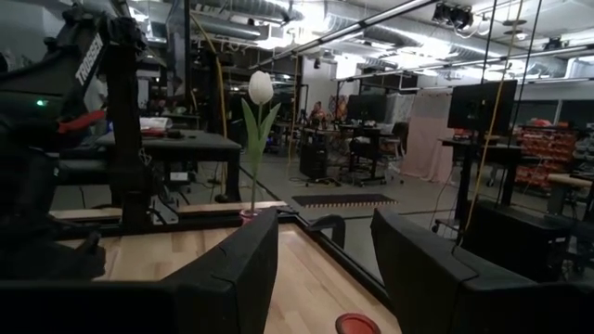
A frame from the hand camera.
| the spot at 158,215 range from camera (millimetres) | 657 |
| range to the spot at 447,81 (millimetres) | 5267 |
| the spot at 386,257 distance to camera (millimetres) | 93 |
